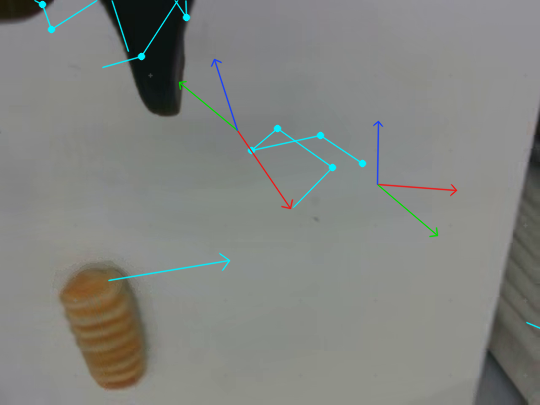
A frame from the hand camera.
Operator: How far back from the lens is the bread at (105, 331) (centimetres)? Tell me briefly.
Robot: Roughly 51.5 centimetres.
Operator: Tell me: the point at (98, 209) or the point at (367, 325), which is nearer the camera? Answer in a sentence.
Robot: The point at (98, 209) is nearer the lens.
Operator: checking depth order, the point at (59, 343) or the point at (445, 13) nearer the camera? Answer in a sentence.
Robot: The point at (445, 13) sits closer.
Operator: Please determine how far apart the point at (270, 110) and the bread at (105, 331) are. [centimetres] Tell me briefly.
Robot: 27.1 centimetres
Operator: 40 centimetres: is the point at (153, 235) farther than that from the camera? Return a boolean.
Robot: True
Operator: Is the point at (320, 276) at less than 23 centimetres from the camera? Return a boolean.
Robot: False
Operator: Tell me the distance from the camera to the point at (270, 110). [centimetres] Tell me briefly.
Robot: Depth: 46.9 centimetres.
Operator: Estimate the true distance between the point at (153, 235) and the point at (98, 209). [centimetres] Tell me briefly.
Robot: ~5.9 centimetres
